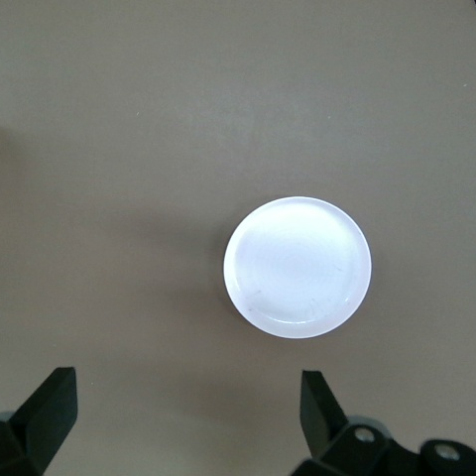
the plate located at 297,260 from gripper fingertips: 35.6 cm
